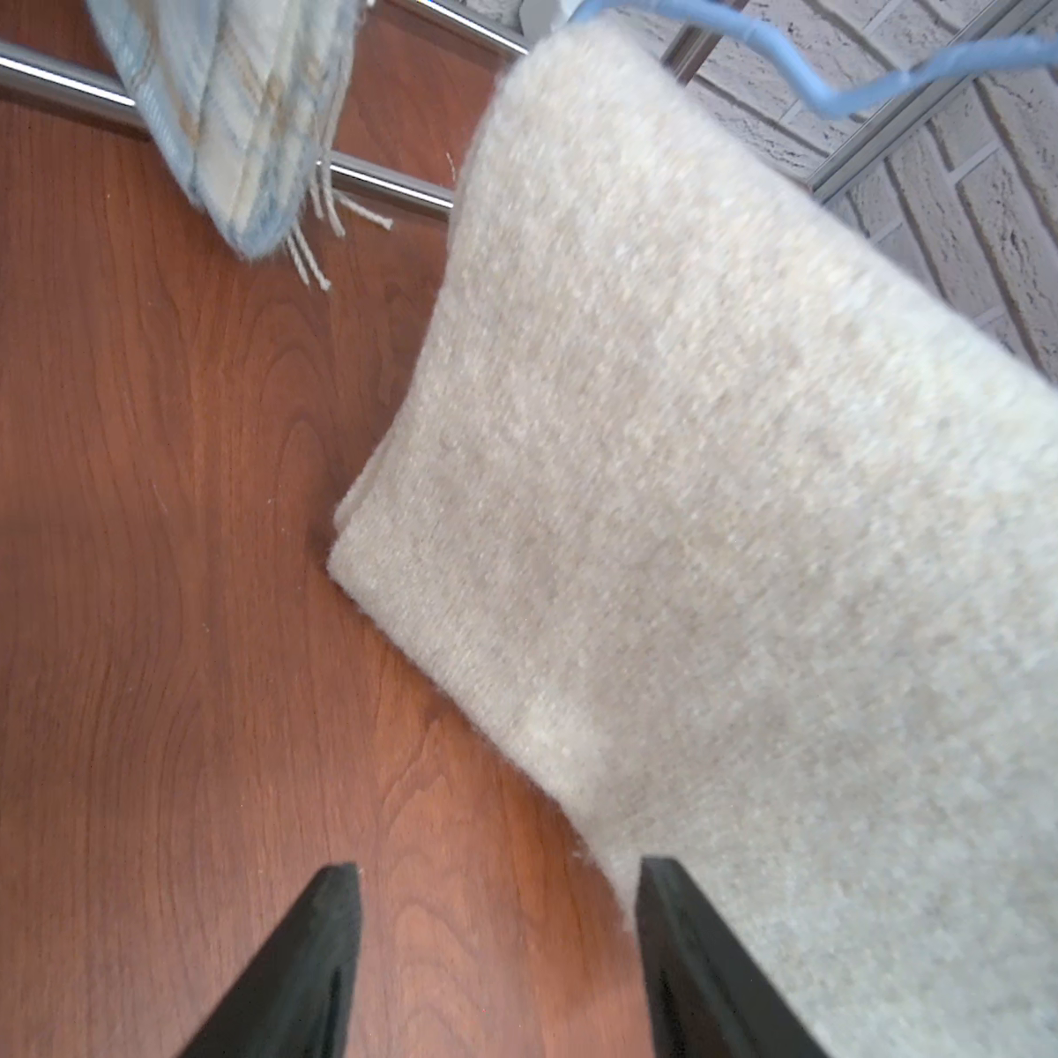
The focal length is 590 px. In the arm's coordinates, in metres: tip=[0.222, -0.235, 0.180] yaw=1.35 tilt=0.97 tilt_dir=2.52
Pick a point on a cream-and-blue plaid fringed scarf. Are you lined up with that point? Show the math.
Cream-and-blue plaid fringed scarf: pixel (232, 71)
Spot straight below the gripper: (292, 844)
Offset right in the image ≈ -0.069 m
Offset up in the image ≈ 0.220 m
Image right, in the arm's axes = (cos(yaw), sin(yaw)) = (cos(1.35), sin(1.35)) = (0.219, 0.976)
Image up, in the arm's axes = (-sin(yaw), cos(yaw)) = (-0.976, 0.219)
Move = offset right × image right + offset up × image up = -0.069 × (0.219, 0.976) + 0.220 × (-0.976, 0.219) = (-0.230, -0.019) m
New position = tip + move = (0.222, -0.235) + (-0.230, -0.019) = (-0.008, -0.254) m
Length of the move = √((-0.230)² + (-0.019)²) = 0.231 m
Lined up (within 0.02 m)? 0.231 ≥ 0.02, so no
